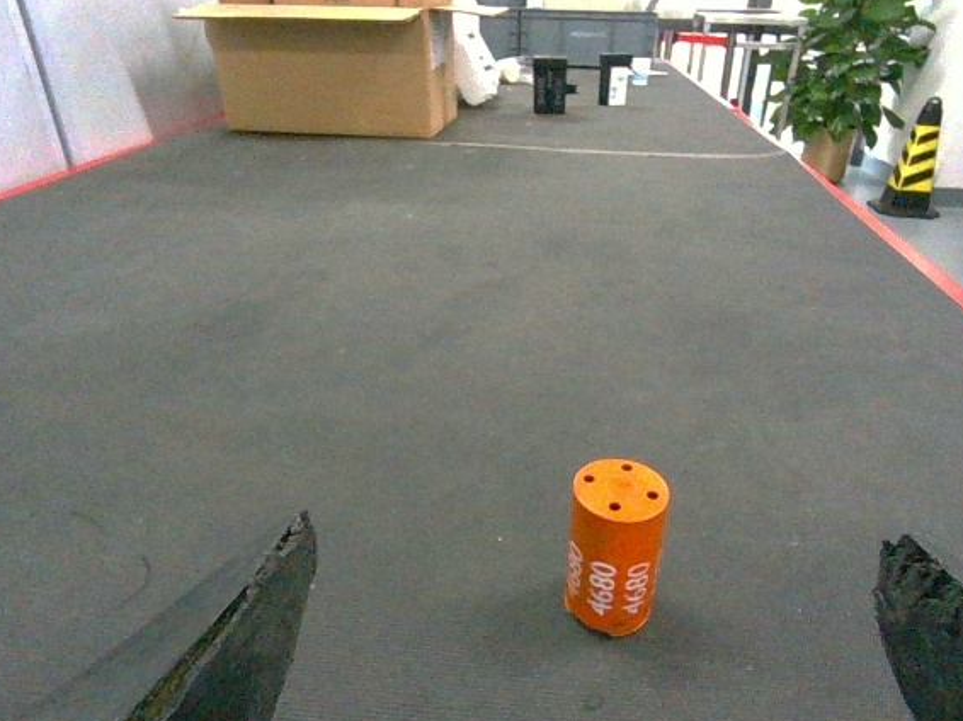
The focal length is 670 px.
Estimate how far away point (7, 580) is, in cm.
36.4
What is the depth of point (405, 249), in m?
0.84
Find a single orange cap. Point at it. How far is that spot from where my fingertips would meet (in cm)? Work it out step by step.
Where the fingertips would meet: at (570, 531), depth: about 10.1 cm
Single orange cap: at (616, 546), depth: about 30.8 cm
Forward = object depth - fingertip depth = 30.8 - 10.1 = 20.7 cm
Right of the fingertips: about 4.0 cm
Down from the fingertips: about 5.4 cm
Distance = sqrt(forward^2 + right^2 + down^2) = sqrt(20.7^2 + 4.0^2 + 5.4^2) = 21.8 cm
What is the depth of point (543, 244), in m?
0.87
